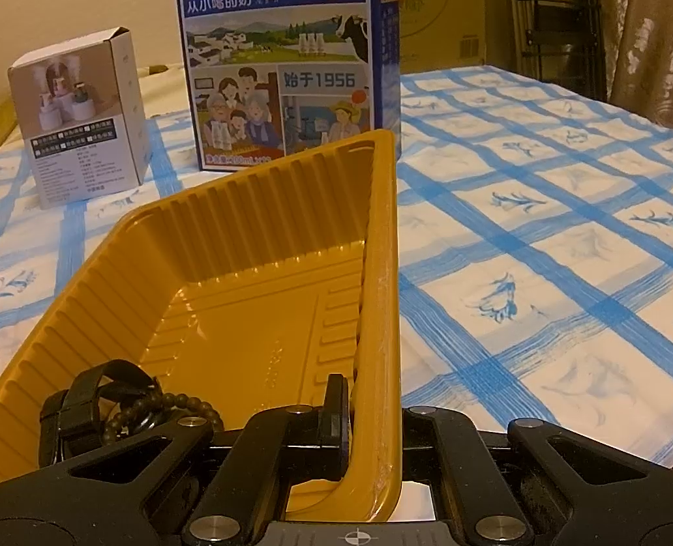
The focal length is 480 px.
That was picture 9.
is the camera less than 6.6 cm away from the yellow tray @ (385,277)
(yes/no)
No.
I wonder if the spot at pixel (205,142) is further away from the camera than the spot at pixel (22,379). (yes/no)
Yes.
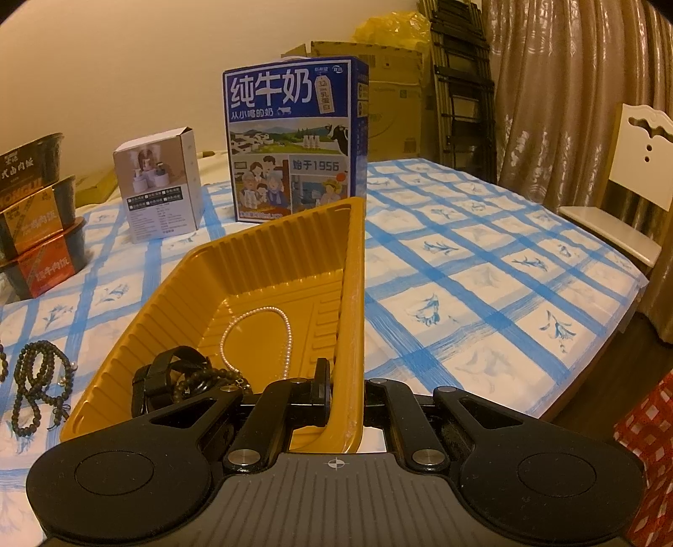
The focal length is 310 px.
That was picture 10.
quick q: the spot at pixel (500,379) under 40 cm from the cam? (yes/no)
Yes.
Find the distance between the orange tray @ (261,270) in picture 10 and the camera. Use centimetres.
About 34.0 cm.
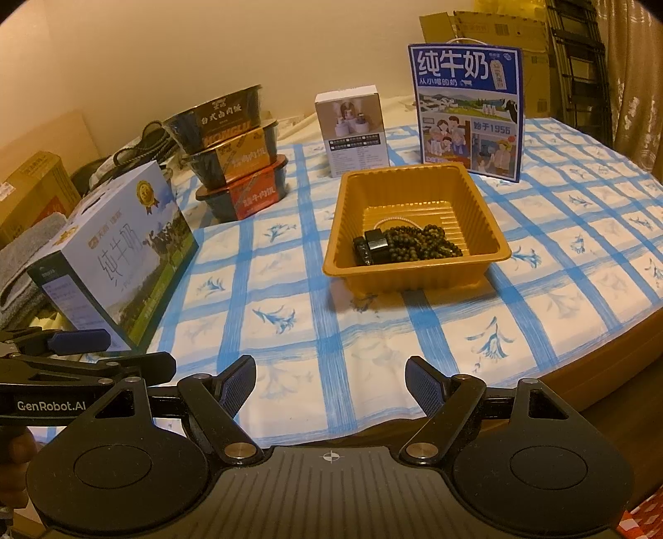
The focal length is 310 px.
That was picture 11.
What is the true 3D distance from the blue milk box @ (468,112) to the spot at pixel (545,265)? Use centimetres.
About 34.3 cm.
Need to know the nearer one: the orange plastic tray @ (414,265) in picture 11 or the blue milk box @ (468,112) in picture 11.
The orange plastic tray.
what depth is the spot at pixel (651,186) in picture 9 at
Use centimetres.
About 46.2 cm.
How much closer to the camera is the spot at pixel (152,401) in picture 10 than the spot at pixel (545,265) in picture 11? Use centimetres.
18.0 cm.
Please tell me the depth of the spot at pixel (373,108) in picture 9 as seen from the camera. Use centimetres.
About 45.6 cm.
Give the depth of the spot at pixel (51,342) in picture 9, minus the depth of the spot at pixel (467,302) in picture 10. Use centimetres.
-9.8 cm.
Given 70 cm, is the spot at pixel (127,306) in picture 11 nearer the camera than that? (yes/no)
Yes.
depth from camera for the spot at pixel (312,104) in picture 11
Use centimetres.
About 124.2 cm.
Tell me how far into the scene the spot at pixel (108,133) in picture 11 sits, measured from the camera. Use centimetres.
About 112.0 cm.
